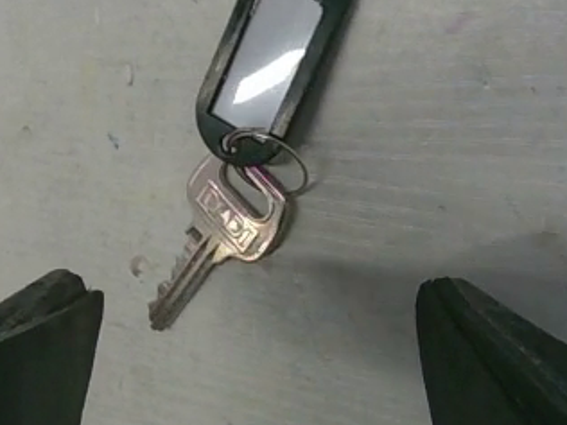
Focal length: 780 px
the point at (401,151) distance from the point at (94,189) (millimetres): 81
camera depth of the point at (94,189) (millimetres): 192
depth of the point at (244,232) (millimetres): 172
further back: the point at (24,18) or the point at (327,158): point at (24,18)
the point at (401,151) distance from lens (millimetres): 152
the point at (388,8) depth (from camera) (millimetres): 146
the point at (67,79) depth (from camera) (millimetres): 188
